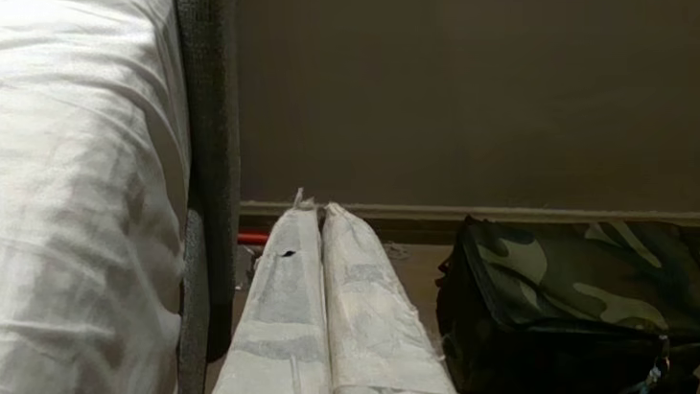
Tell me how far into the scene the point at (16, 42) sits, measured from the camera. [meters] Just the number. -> 0.370
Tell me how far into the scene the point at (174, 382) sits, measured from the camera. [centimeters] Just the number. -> 45.3
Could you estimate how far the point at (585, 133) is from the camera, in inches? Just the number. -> 39.2
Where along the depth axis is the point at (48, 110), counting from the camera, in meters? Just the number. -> 0.326
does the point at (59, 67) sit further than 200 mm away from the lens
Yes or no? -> Yes
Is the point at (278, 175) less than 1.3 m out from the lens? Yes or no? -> Yes
